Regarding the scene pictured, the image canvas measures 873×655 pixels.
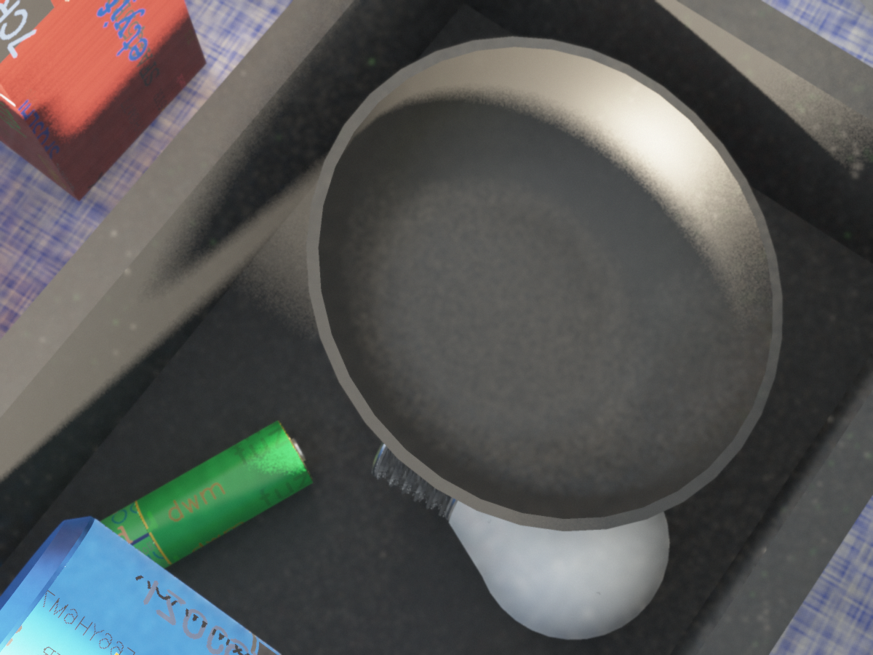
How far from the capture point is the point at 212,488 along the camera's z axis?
0.396 meters

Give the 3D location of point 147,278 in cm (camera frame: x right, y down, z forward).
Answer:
(-7.8, -1.3, 37.8)

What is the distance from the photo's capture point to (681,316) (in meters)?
0.389

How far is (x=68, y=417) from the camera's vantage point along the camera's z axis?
1.273 ft

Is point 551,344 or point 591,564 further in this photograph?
point 551,344

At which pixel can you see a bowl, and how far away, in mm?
[544, 284], 387 mm

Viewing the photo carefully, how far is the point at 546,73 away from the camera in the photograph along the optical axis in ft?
1.238

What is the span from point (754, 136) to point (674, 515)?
11.5 cm

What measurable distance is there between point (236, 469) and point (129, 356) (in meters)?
0.045

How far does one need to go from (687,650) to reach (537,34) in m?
0.203

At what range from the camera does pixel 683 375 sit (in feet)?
1.253

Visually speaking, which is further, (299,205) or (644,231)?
(299,205)

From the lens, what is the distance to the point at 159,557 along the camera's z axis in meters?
0.395

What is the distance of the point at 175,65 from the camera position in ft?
1.464

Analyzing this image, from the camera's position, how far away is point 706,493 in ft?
1.360

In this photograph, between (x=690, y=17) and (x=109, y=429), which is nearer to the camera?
(x=690, y=17)

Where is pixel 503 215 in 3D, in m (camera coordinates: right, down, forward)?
(0.019, -0.031, 0.389)

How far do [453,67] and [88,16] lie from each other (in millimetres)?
105
